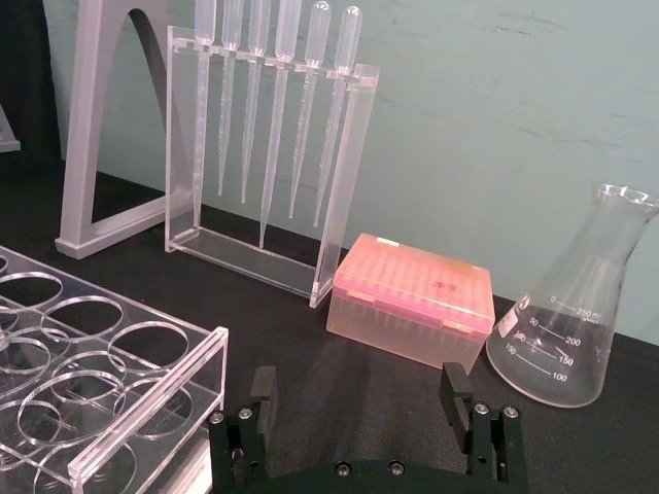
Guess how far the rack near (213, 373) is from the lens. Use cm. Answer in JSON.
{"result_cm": 19.8}
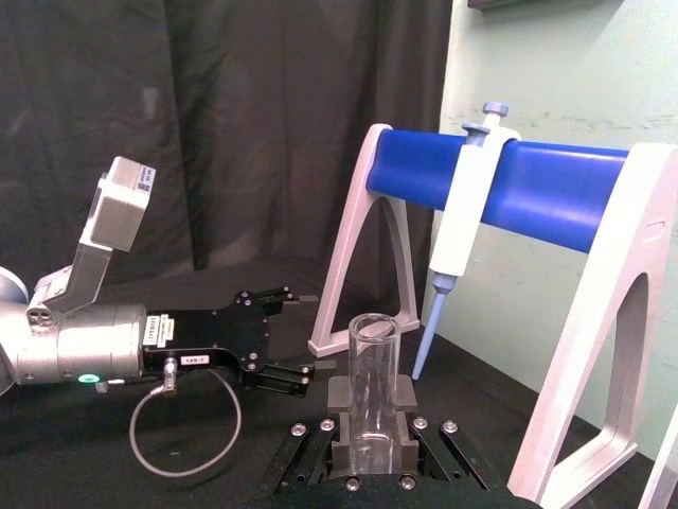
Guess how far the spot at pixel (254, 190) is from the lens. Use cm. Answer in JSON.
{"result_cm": 78.0}
